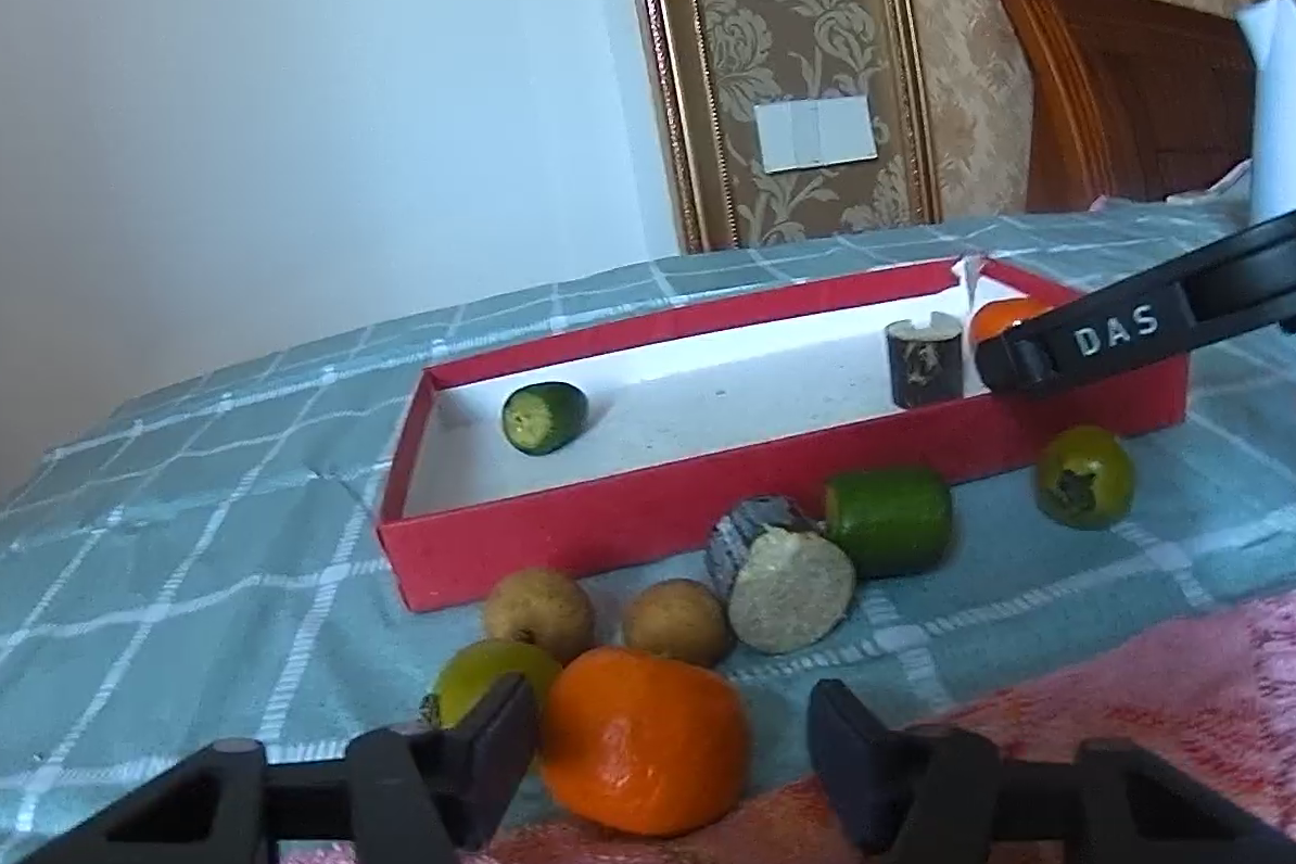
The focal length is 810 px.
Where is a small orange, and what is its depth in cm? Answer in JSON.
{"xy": [645, 742], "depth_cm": 14.4}
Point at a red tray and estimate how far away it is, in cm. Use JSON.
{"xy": [470, 512], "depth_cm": 23.9}
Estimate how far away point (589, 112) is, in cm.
92.2
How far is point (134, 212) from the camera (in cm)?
74.2
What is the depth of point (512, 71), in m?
0.866
